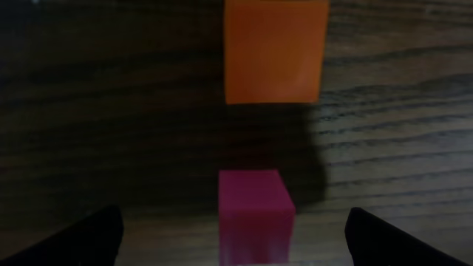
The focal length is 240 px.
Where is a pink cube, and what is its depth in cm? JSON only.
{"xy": [254, 210], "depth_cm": 7.8}
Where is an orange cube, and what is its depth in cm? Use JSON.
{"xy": [275, 50], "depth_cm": 6.1}
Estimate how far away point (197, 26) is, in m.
0.082
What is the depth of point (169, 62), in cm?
8.6
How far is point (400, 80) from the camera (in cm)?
9.3
